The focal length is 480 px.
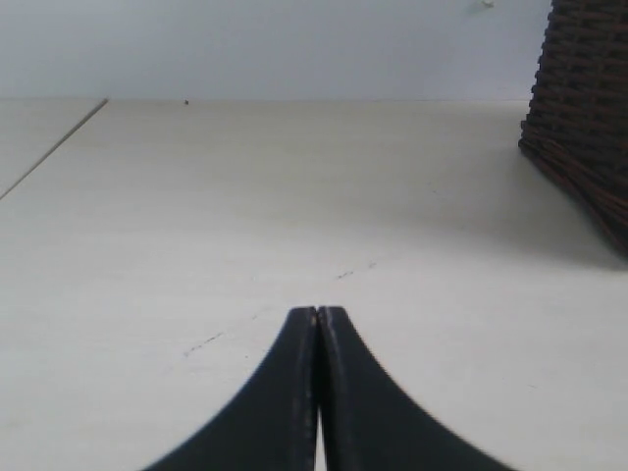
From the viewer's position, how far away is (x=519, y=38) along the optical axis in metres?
0.608

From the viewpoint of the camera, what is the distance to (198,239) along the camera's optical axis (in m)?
0.417

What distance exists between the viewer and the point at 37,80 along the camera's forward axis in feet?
2.179

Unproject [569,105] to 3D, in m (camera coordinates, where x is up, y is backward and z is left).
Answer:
(0.099, -0.445, -0.235)

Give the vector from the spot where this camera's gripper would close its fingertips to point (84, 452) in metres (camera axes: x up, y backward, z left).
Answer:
(-0.098, -0.145, 0.125)

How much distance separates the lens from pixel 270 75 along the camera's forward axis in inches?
25.43

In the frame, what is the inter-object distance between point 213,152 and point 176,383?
0.304 m

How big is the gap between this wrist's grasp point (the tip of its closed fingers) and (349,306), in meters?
0.233

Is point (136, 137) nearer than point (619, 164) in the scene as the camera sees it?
No

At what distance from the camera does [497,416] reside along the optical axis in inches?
10.89

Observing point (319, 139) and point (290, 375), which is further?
point (319, 139)

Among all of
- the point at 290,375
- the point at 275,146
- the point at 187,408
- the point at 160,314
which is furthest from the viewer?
the point at 275,146

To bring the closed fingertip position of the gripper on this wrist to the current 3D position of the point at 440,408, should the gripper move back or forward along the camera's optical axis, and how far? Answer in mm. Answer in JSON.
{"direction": "forward", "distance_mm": 162}

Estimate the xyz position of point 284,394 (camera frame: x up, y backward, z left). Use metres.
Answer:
(-0.029, -0.078, 0.005)

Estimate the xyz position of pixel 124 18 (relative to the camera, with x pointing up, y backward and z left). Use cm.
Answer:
(24.6, -61.2, 23.6)

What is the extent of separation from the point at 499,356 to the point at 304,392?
0.268 metres

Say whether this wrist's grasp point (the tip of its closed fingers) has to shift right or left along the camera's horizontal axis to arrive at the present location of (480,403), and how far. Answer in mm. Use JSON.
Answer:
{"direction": "right", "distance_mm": 96}

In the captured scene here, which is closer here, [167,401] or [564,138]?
[167,401]

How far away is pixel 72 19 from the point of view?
2.020ft

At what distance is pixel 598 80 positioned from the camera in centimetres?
40.5

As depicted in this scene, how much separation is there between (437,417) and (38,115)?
2.009 feet

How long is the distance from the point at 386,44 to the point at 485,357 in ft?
1.426

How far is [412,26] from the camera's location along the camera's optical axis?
60.4cm

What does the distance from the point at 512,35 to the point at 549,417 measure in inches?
19.11

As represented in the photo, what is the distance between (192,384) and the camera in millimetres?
299

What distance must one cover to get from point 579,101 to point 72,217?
46.8 centimetres

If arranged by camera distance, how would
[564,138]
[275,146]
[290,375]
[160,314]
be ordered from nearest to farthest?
[290,375] < [160,314] < [564,138] < [275,146]
